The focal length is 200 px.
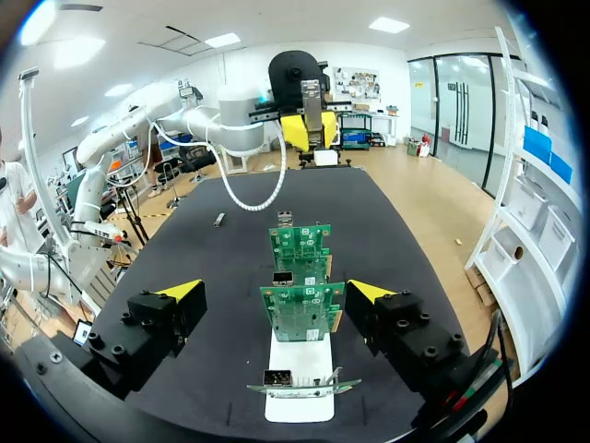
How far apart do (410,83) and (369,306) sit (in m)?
5.03

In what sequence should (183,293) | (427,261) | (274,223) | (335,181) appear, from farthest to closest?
(335,181) → (274,223) → (427,261) → (183,293)

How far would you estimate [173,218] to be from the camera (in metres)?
0.55

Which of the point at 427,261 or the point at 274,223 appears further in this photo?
the point at 274,223

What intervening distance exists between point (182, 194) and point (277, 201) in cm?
260.3

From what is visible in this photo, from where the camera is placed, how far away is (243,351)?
8.52 inches

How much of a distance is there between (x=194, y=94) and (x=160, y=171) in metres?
2.31

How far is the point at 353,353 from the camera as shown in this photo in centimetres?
19.4

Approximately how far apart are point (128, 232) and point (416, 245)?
2.82 meters

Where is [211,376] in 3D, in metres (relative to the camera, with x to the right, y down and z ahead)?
(-0.095, 0.214, 0.180)

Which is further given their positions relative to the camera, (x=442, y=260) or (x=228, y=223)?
(x=442, y=260)

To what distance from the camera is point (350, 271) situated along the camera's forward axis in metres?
0.32

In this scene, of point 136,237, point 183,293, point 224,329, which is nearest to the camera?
point 183,293

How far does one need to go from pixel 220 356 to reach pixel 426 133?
186.88 inches

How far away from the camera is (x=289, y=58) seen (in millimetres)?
189

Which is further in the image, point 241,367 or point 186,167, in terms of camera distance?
point 186,167

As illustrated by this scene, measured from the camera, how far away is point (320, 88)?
13.9cm

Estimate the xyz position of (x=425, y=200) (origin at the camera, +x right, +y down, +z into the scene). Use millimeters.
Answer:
(1591, -165, 1753)

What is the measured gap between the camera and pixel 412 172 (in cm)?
239.6

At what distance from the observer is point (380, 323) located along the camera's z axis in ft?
0.22

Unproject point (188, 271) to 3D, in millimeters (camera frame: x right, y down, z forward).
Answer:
(-194, 116, 355)

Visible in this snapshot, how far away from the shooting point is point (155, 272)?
35.6cm

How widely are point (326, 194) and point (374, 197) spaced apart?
14.1 centimetres
